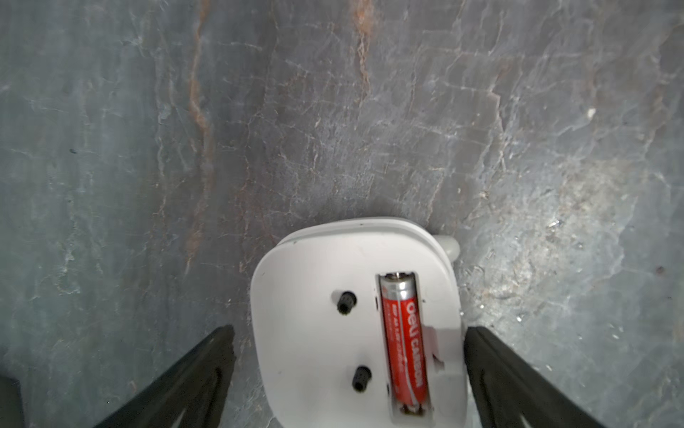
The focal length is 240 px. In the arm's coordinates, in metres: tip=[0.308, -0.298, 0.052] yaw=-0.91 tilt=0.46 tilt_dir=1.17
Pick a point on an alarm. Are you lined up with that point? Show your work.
Alarm: pixel (332, 307)
Going straight down, the gripper lands at: (347, 336)
Offset right in the image: about -0.006 m
Offset up in the image: about 0.011 m
Image right, in the arm's axes = (cos(yaw), sin(yaw)) = (cos(-0.91), sin(-0.91)) = (0.614, -0.790)
Image up, in the arm's axes = (-sin(yaw), cos(yaw)) = (0.790, 0.614)
Move = offset right * image right + offset up * image up = -0.006 * (0.614, -0.790) + 0.011 * (0.790, 0.614) = (0.005, 0.011) m
New position = tip + move = (0.308, -0.298) + (0.005, 0.011) = (0.313, -0.287) m
Distance to move = sqrt(0.005^2 + 0.011^2) = 0.012 m
Lined up (within 0.02 m)? 0.012 < 0.02, so yes
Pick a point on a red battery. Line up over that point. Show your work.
Red battery: pixel (405, 341)
Going straight down, the gripper lands at: (347, 336)
Offset right in the image: about 0.023 m
Offset up in the image: about 0.002 m
Image right, in the arm's axes = (cos(yaw), sin(yaw)) = (cos(-0.91), sin(-0.91)) = (0.614, -0.790)
Image up, in the arm's axes = (-sin(yaw), cos(yaw)) = (0.790, 0.614)
Move = offset right * image right + offset up * image up = 0.023 * (0.614, -0.790) + 0.002 * (0.790, 0.614) = (0.016, -0.017) m
New position = tip + move = (0.308, -0.298) + (0.016, -0.017) = (0.324, -0.315) m
Distance to move = sqrt(0.016^2 + (-0.017)^2) = 0.023 m
Lined up already (within 0.02 m)? 0.023 >= 0.02, so no
